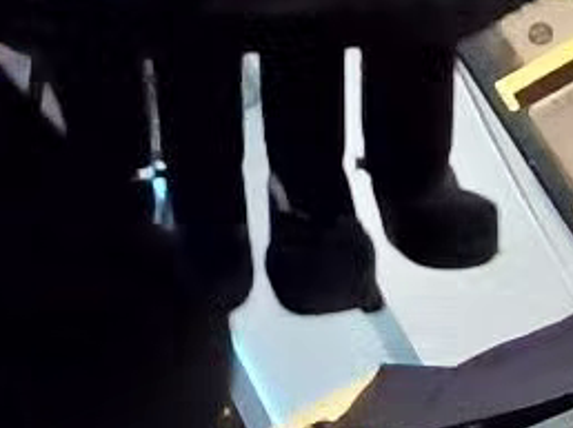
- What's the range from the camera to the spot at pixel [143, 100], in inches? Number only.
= 4.1
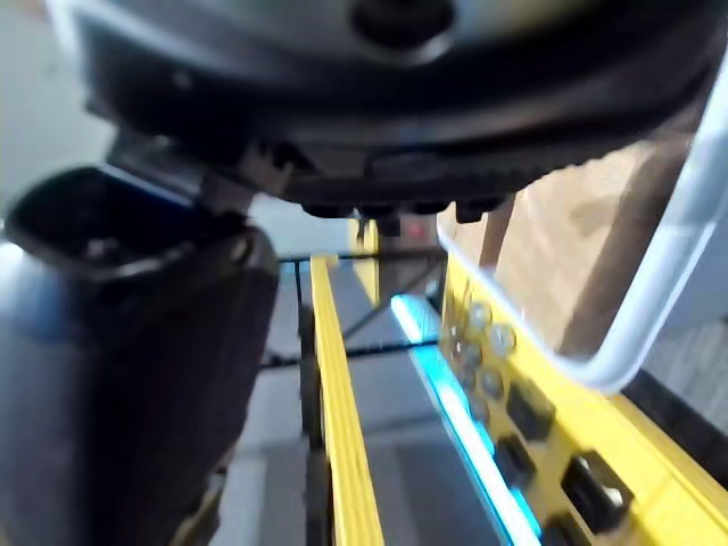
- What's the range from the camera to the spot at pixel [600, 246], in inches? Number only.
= 9.9
